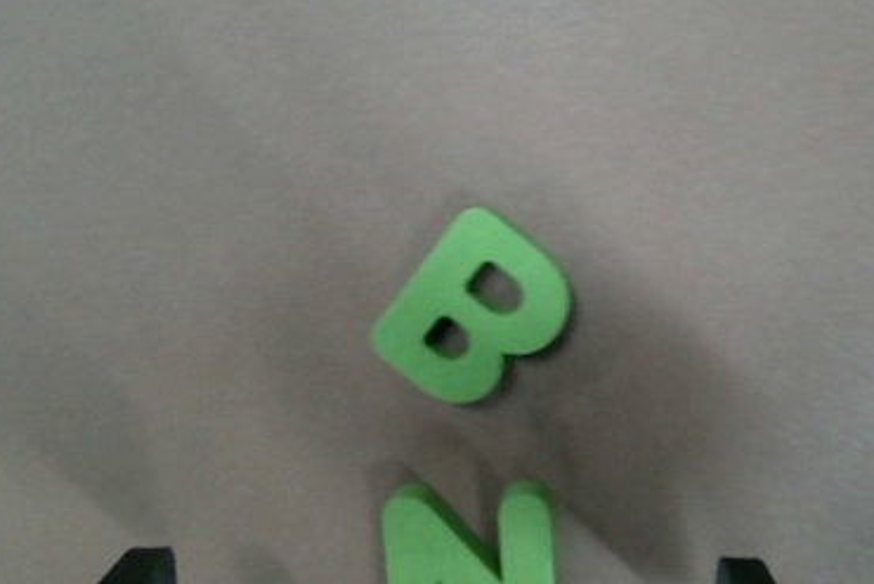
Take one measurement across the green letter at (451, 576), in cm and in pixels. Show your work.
Actual size ~ 2.9 cm
Endpoints: (389, 578), (554, 575)
Size in pixels = sqrt((554 - 389)**2 + (578 - 575)**2) = 165 px
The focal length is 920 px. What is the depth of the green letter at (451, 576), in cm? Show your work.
Depth = focal length * actual size / size in pixels = 920 * 2.9 / 165 = 16.2 cm
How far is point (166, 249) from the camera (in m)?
0.163
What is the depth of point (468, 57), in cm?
15.4
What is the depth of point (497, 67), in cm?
15.4
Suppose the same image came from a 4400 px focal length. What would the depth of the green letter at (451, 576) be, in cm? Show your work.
Depth = focal length * actual size / size in pixels = 4400 * 2.9 / 165 = 77.3 cm
